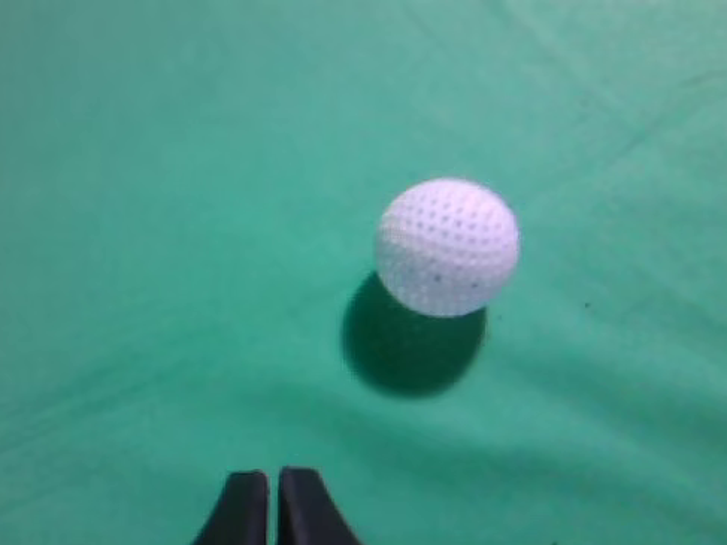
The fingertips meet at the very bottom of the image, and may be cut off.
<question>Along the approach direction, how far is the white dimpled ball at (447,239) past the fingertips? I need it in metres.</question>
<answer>0.096m</answer>
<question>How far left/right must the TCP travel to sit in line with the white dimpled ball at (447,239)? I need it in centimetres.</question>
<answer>right by 4.7cm</answer>
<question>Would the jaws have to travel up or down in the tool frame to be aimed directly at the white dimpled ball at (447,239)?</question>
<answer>up</answer>
